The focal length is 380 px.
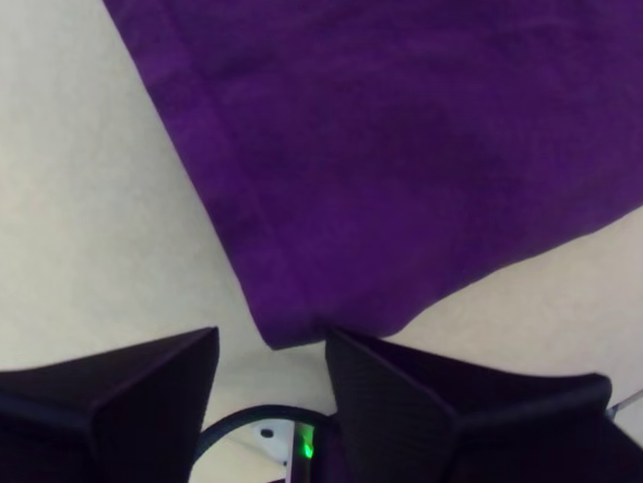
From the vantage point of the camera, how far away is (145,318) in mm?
152

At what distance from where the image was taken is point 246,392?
176 mm

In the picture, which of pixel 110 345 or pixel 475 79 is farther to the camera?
pixel 110 345

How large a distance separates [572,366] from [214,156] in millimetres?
218

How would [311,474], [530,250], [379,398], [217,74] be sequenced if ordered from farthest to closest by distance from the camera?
[311,474] > [530,250] > [217,74] > [379,398]

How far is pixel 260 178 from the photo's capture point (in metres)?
0.110

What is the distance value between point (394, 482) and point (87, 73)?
0.474 ft

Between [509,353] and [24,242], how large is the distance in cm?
23.8

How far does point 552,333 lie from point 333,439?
4.82 inches

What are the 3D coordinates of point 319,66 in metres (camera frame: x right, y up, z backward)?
(0.001, 0.050, -0.099)

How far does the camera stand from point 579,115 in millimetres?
106

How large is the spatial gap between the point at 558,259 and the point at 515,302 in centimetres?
2.7

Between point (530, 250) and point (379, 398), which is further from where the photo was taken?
point (530, 250)

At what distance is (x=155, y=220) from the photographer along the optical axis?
0.421 ft

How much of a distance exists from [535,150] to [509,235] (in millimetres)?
31

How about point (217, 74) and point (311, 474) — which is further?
point (311, 474)

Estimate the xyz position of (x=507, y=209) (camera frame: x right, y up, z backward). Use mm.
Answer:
(64, 11, -118)

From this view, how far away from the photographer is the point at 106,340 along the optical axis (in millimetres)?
160

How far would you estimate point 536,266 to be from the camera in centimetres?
14.2

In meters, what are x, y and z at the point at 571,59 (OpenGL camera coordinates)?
(0.090, 0.062, -0.099)

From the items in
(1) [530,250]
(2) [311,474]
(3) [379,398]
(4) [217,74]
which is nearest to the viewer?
(3) [379,398]

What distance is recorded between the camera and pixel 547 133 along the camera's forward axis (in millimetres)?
109

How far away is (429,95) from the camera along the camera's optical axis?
4.08 inches
